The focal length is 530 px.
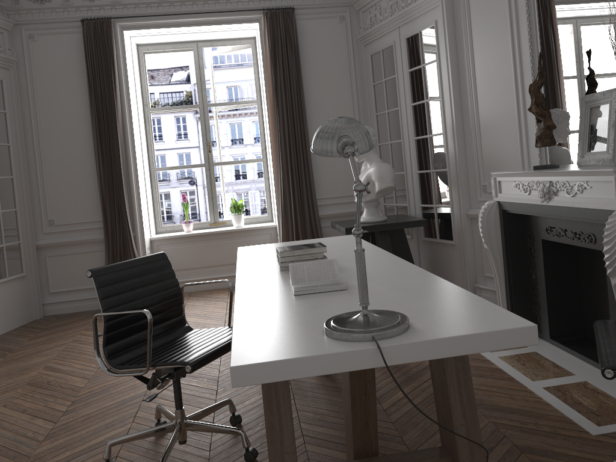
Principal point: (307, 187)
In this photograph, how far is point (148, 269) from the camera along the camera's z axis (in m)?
2.62

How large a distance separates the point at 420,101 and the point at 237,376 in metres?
4.09

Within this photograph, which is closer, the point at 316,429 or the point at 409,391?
the point at 316,429

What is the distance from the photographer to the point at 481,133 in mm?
4462

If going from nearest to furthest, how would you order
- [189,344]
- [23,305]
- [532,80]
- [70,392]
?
[189,344] → [70,392] → [532,80] → [23,305]

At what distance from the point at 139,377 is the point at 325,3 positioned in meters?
4.84

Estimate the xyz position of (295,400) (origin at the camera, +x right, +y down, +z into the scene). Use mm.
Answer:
(-72, 1189, 2975)

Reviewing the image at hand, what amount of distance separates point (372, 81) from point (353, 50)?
1.71ft

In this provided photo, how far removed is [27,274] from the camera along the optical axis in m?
5.52

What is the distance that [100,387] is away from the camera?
11.4 ft

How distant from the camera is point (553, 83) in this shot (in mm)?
3597

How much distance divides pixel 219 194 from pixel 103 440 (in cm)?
688

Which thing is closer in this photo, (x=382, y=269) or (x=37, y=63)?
(x=382, y=269)

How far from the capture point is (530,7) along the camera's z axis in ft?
12.3

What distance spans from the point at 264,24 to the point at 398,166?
2.16 metres

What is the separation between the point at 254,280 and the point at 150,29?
13.6 ft

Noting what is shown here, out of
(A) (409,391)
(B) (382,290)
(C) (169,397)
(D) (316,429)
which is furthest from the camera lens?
(C) (169,397)

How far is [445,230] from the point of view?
495cm

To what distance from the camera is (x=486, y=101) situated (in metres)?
4.37

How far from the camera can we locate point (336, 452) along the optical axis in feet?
7.81

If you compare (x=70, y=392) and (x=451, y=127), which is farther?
(x=451, y=127)

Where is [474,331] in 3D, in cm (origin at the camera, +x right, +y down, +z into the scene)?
(49, 42, 155)

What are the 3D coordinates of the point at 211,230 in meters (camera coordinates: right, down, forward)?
(-1.15, 0.51, 6.33)
